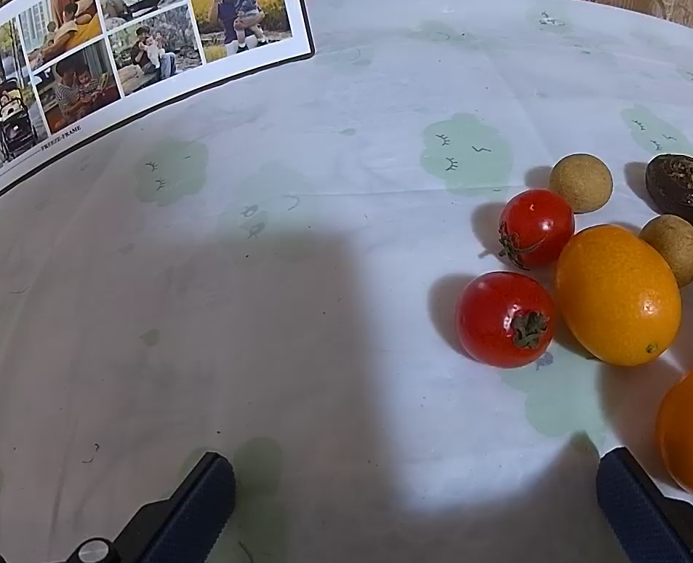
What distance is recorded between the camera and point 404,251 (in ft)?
0.53

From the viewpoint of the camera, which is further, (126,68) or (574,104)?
(126,68)

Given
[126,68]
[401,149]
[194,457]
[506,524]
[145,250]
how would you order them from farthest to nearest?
[126,68] > [401,149] > [145,250] > [194,457] > [506,524]

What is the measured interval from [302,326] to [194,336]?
39mm

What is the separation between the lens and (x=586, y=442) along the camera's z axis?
0.341 feet

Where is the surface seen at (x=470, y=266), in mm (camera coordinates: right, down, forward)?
(43, -6, 152)

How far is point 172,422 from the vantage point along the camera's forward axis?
0.13m

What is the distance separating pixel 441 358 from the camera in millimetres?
129

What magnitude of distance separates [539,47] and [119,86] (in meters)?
0.32

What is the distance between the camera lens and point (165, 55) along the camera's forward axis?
0.922 ft

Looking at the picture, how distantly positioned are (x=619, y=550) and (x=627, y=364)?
5.3 cm

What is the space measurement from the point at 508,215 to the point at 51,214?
0.824ft

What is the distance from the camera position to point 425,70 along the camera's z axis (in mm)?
271

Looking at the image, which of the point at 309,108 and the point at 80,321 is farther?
the point at 309,108

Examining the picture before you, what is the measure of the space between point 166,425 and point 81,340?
0.06 metres

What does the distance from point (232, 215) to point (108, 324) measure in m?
0.07

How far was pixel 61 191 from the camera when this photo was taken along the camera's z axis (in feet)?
0.80

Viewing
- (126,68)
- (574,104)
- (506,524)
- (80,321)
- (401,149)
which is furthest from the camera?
(126,68)

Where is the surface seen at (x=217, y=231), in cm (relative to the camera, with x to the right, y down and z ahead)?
(-5.5, -2.2, 18.4)

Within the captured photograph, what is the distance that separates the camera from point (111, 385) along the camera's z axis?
0.14 m

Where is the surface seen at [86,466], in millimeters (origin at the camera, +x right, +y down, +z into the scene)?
(-88, 57, 120)

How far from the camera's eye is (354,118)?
0.769 ft
